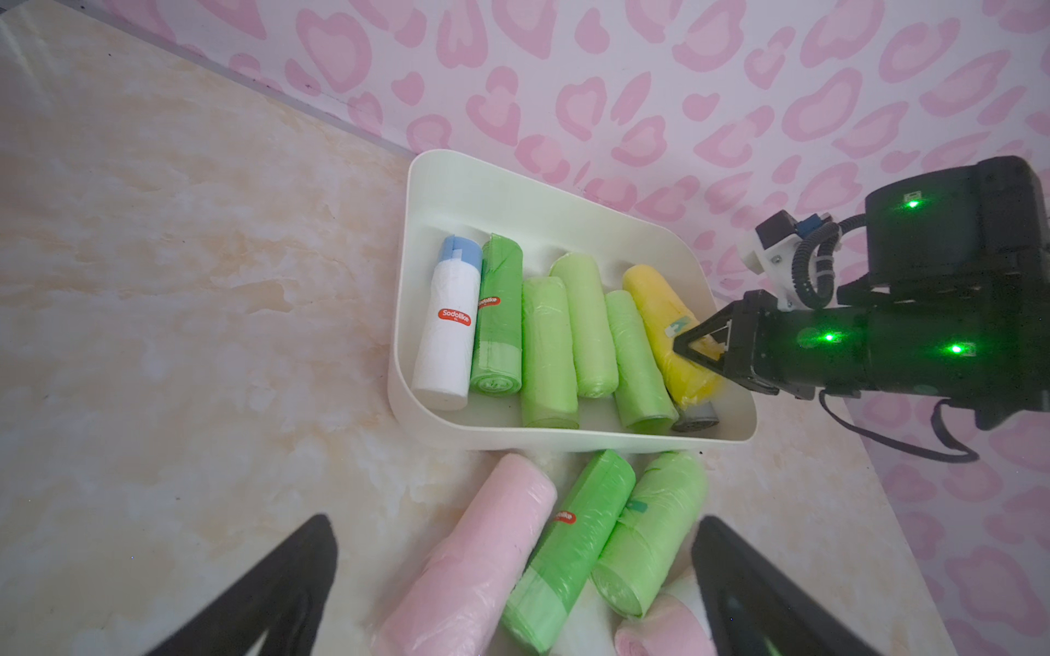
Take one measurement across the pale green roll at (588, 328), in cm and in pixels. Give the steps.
True span ≈ 14.8 cm
Edges: (570, 253), (604, 396)
Span in the image = √((604 − 570)² + (396 − 253)²) = 147 px
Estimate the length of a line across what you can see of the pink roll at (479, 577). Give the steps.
True span ≈ 5.3 cm
Edges: (436, 547), (507, 597)
Span in the image = √((507 − 436)² + (597 − 547)²) = 87 px
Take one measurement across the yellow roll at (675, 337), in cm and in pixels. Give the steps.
True span ≈ 15.8 cm
Edges: (643, 264), (703, 401)
Span in the image = √((703 − 643)² + (401 − 264)²) = 150 px
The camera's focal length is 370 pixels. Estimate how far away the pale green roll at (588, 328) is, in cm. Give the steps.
Depth = focal length × true span ÷ span in the image = 370 × 14.8 ÷ 147 = 37.3 cm
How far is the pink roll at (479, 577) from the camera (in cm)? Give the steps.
Depth = focal length × true span ÷ span in the image = 370 × 5.3 ÷ 87 = 22.5 cm
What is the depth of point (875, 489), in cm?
54.0
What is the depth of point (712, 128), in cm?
42.9
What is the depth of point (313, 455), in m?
0.25
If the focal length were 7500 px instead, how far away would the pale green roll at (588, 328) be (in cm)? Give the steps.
Depth = focal length × true span ÷ span in the image = 7500 × 14.8 ÷ 147 = 755.1 cm
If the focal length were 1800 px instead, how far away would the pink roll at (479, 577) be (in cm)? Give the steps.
Depth = focal length × true span ÷ span in the image = 1800 × 5.3 ÷ 87 = 109.7 cm
